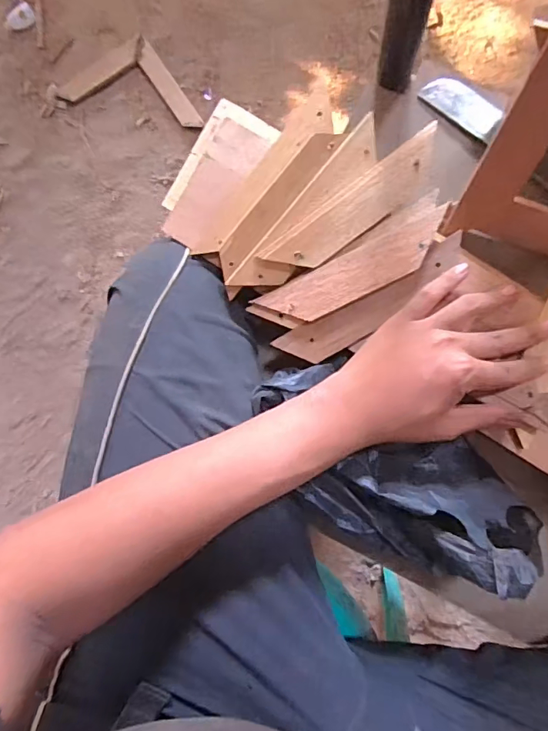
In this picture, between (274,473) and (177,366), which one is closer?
(274,473)

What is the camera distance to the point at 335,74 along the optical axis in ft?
2.691

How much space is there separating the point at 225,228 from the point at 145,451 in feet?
0.633

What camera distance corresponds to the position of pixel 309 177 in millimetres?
368

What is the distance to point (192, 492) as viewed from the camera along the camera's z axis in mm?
298

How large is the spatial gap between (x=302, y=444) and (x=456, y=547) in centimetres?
13.9

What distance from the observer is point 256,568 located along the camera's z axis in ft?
1.135

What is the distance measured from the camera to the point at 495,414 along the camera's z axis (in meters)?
0.360

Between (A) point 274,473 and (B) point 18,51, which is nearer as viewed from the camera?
(A) point 274,473

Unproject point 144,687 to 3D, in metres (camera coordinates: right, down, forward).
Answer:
(-0.093, 0.231, 0.335)

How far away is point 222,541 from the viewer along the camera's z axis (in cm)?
34.2

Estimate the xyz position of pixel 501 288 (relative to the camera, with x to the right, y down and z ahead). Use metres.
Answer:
(0.177, -0.060, 0.364)

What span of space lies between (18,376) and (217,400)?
77.5 centimetres

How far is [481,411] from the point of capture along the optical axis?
0.357 m

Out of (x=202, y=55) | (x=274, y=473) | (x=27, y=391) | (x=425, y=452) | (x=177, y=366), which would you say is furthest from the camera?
(x=27, y=391)

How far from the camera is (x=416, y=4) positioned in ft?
1.037

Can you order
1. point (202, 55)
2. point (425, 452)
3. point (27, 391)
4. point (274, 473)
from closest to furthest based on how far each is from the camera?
point (274, 473) → point (425, 452) → point (202, 55) → point (27, 391)

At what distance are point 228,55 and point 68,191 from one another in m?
0.386

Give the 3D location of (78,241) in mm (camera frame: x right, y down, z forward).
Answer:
(-378, -240, 902)

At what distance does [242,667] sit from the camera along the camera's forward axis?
331 mm

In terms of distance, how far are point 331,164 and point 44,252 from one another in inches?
28.85

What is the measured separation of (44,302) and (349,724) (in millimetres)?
868

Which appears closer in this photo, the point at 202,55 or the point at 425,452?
the point at 425,452
